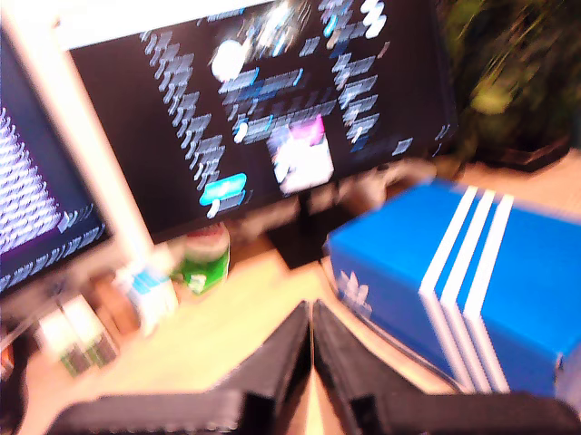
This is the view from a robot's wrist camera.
The distance from the camera to the surface at (x=379, y=310) is 52.1 cm.
Looking through the camera, the surface at (x=486, y=386) is about 41.0 cm away.
The surface at (x=264, y=228) appears at a camera distance of 81.0 cm.
